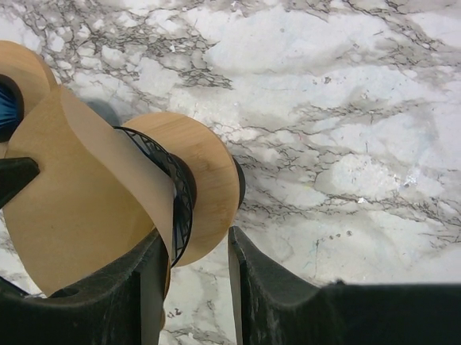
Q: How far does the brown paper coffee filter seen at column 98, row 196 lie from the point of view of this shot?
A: The camera is 14.2 cm from the brown paper coffee filter seen at column 98, row 196.
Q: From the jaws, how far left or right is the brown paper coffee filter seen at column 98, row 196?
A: Roughly 4.5 cm to the left for the brown paper coffee filter seen at column 98, row 196.
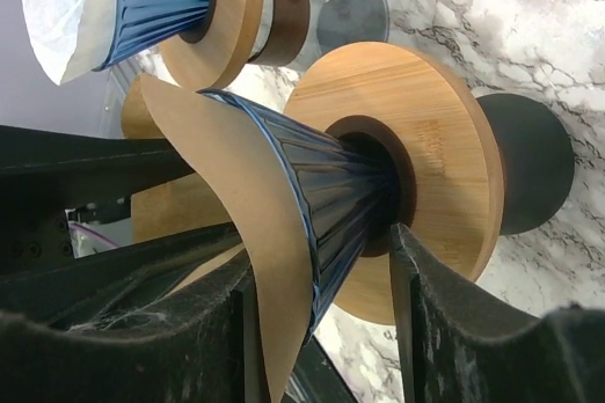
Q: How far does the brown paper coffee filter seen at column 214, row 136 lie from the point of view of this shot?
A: The camera is 12.4 cm from the brown paper coffee filter seen at column 214, row 136.
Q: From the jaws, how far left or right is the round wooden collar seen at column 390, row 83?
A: Roughly 2.0 cm to the right for the round wooden collar seen at column 390, row 83.
